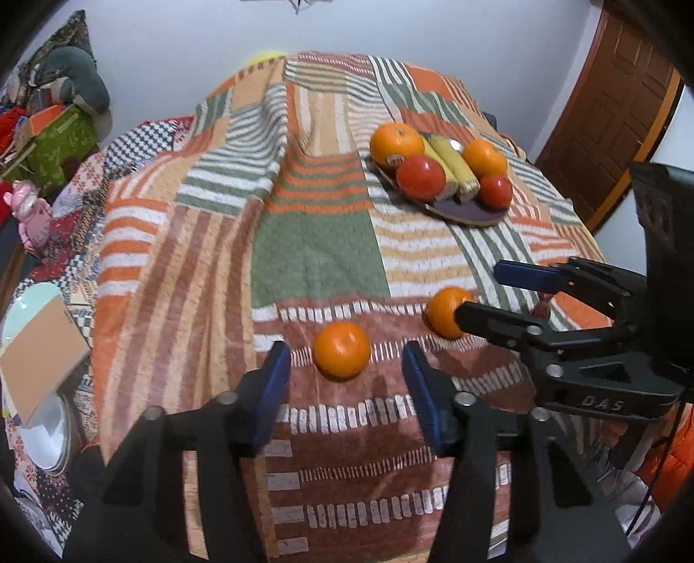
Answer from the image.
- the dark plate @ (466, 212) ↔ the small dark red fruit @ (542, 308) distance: 14.2 centimeters
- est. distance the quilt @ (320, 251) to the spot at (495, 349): 16.3 centimeters
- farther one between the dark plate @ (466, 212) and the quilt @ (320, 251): The dark plate
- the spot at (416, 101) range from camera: 45.3 centimeters
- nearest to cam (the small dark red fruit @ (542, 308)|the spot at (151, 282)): The spot at (151, 282)
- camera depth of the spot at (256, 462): 13.3 centimeters
